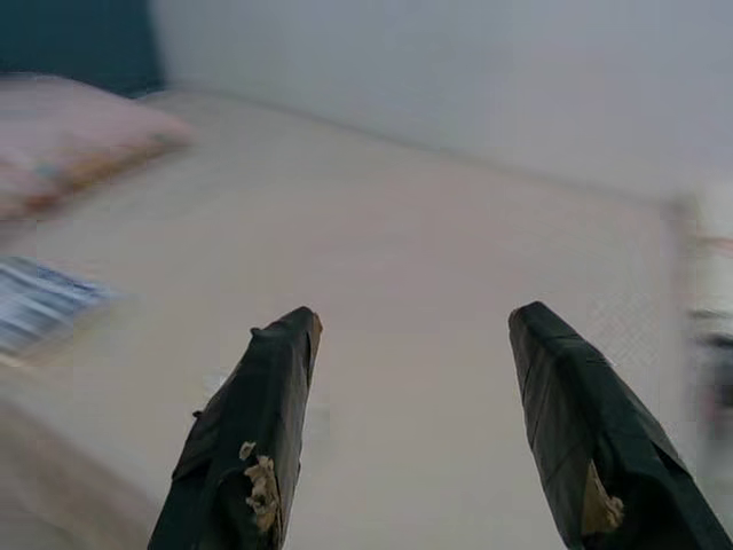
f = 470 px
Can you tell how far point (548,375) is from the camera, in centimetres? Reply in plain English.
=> Measured from the camera, point (548,375) is 8.1 cm away.
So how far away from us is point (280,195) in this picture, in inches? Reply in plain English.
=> Measured from the camera, point (280,195) is 32.9 in away.
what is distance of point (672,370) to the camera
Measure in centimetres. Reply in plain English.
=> From the lens, point (672,370) is about 52.8 cm away.
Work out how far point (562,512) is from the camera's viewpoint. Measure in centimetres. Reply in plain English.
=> The camera is separated from point (562,512) by 7.6 cm.
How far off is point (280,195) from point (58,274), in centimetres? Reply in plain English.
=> distance from point (58,274) to point (280,195) is roughly 36.3 cm
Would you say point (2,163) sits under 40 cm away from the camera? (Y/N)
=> N
